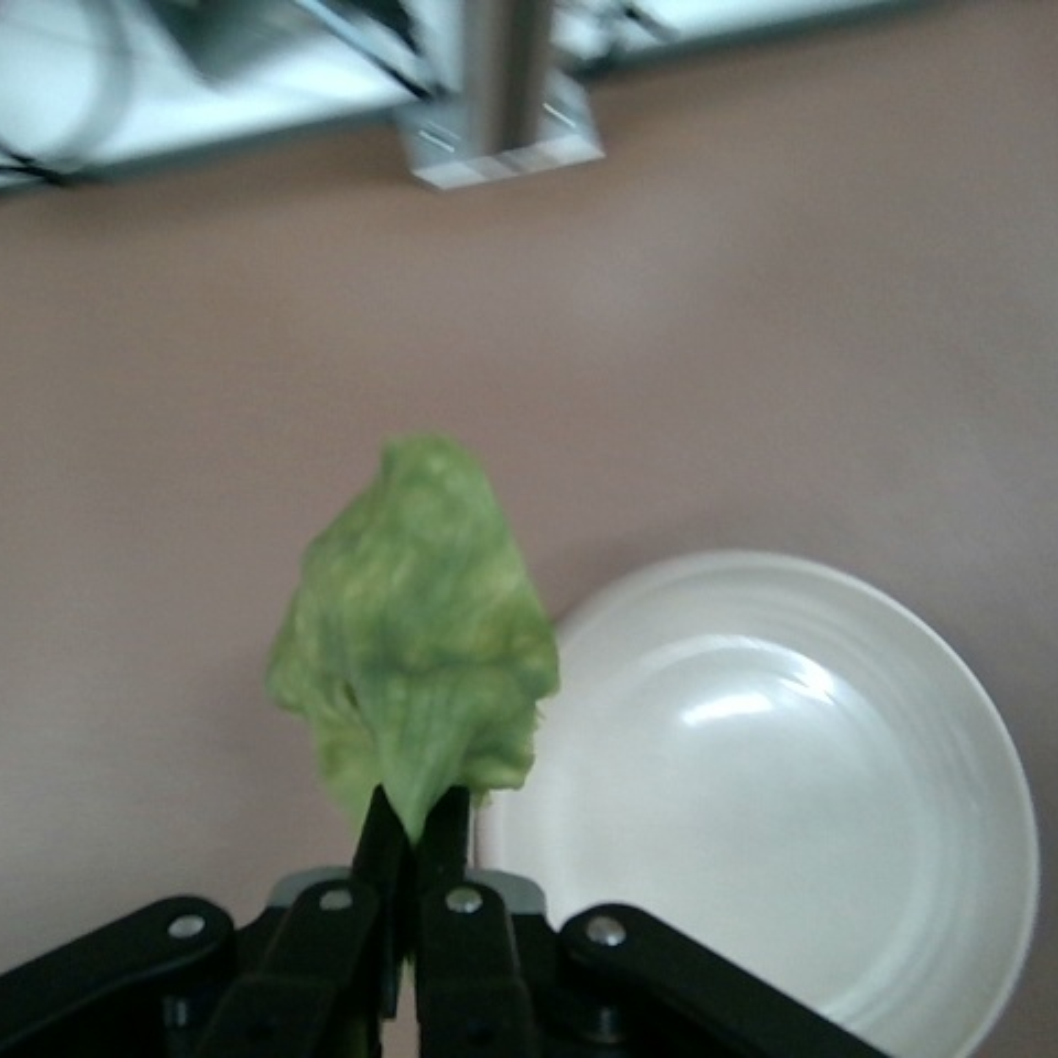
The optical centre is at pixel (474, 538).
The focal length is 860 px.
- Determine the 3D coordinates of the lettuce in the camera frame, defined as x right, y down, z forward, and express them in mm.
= [-11, 15, 148]
